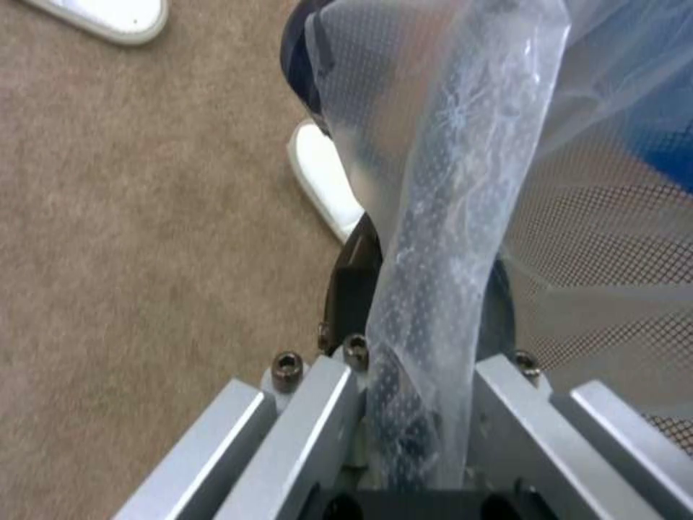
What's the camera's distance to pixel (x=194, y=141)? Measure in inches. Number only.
17.1

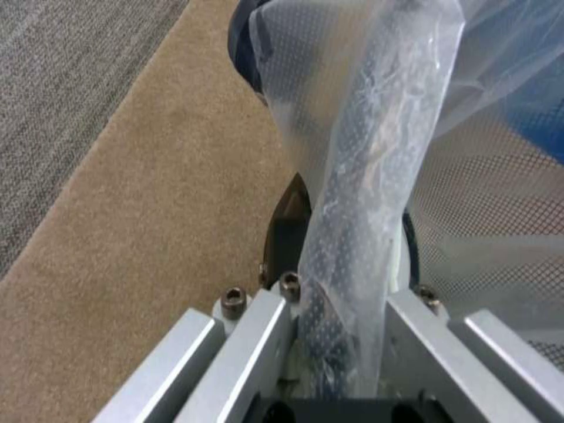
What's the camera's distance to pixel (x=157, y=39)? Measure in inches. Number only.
18.4

